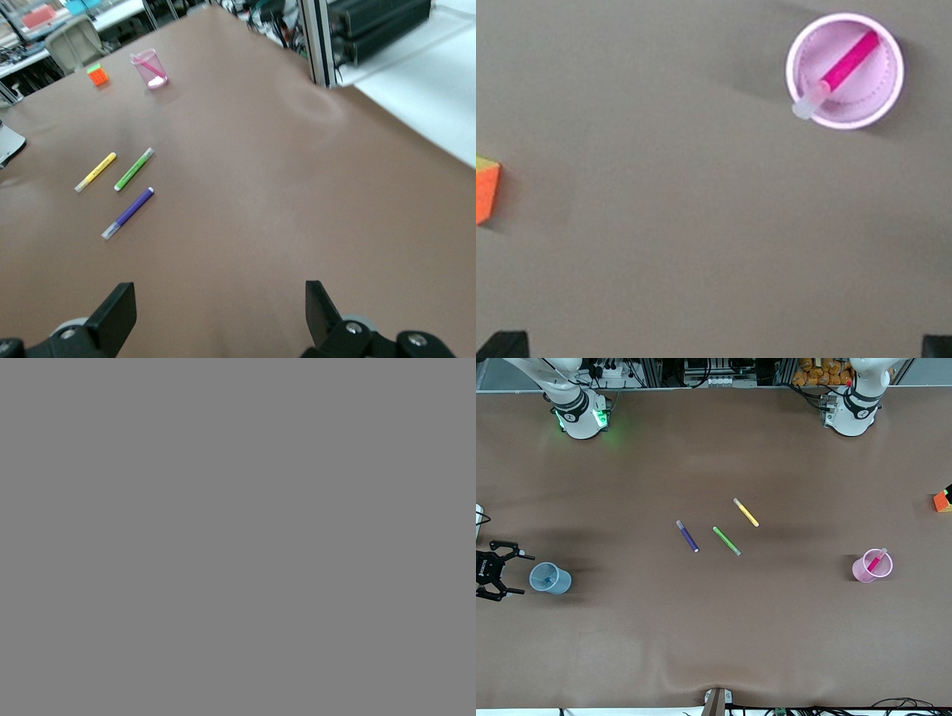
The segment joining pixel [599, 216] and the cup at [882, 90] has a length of 31.2 centimeters.
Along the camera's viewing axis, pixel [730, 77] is 62.5 centimeters out.
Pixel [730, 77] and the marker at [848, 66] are 12.7 centimeters apart.
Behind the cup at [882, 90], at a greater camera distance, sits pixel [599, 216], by 13.9 centimeters.
